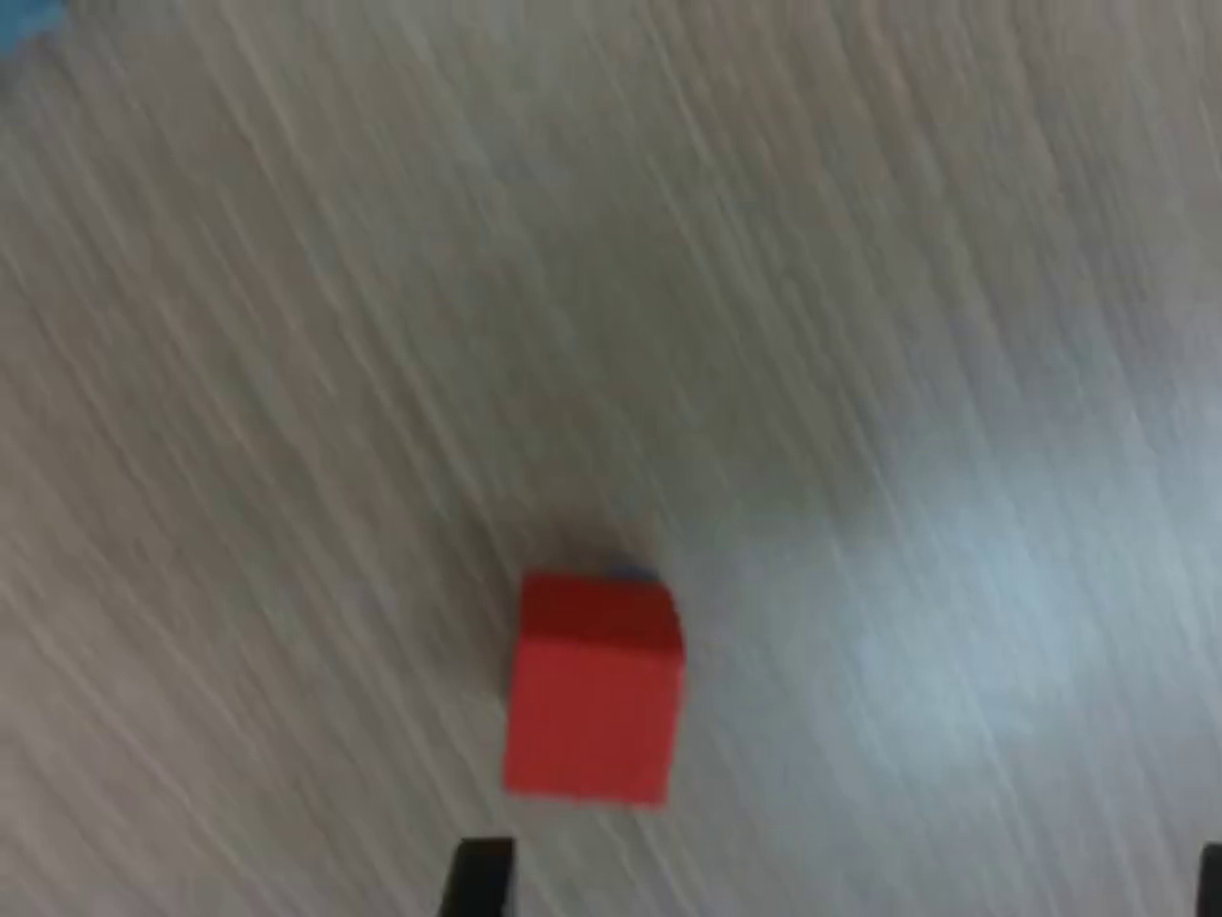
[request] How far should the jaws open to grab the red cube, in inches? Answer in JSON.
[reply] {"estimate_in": 1.0}
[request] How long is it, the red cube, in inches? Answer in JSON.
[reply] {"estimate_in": 1.3}
